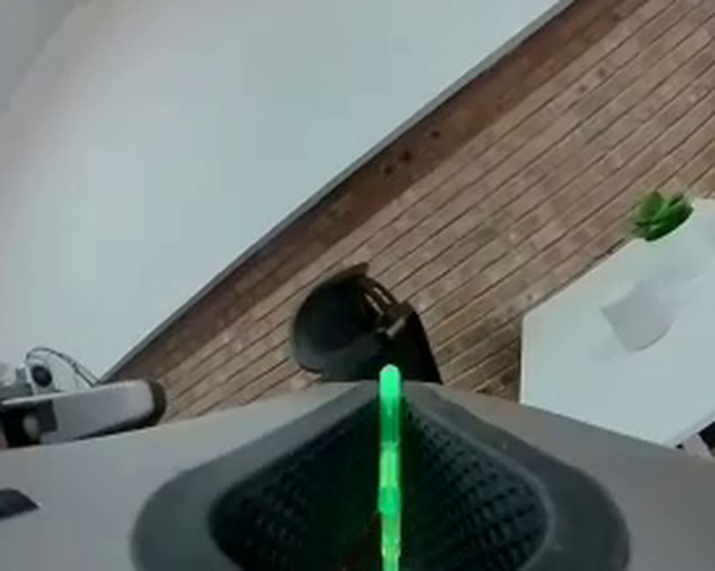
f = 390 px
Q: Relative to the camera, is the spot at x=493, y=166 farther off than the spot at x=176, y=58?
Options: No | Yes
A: No
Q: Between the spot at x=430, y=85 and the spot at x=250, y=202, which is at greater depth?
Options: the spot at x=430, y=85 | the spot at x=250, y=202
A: the spot at x=250, y=202
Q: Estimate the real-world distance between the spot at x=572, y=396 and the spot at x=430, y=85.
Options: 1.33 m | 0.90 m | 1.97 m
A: 0.90 m
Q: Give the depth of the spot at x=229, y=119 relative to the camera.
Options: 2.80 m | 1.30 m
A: 1.30 m
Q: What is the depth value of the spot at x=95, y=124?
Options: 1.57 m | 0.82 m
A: 1.57 m
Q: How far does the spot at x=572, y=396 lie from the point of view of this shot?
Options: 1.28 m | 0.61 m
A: 0.61 m
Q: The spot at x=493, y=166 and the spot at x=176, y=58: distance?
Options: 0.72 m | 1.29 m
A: 1.29 m
